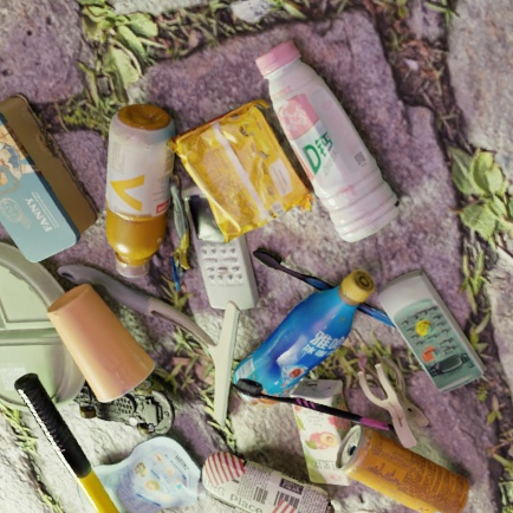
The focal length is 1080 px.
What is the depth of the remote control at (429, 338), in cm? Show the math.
Edges: (394, 278), (470, 382)
Real size across the line of sight ~ 13.5 cm
Apparent size = sqrt((470 - 394)**2 + (382 - 278)**2) = 129 px
Depth = focal length * real size / apparent size = 1080 * 13.5 / 129 = 113.0 cm
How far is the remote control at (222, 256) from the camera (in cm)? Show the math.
Edges: (192, 185), (224, 309)
Real size across the line of sight ~ 13.9 cm
Apparent size = sqrt((224 - 192)**2 + (309 - 185)**2) = 128 px
Depth = focal length * real size / apparent size = 1080 * 13.9 / 128 = 117.3 cm
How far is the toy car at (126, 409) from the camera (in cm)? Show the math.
Edges: (79, 391), (174, 417)
Real size across the line of sight ~ 12.1 cm
Apparent size = sqrt((174 - 79)**2 + (417 - 391)**2) = 98 px
Depth = focal length * real size / apparent size = 1080 * 12.1 / 98 = 133.3 cm
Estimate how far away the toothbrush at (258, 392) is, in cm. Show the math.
Edges: (234, 382), (388, 430)
Real size across the line of sight ~ 17.6 cm
Apparent size = sqrt((388 - 234)**2 + (430 - 382)**2) = 161 px
Depth = focal length * real size / apparent size = 1080 * 17.6 / 161 = 118.1 cm
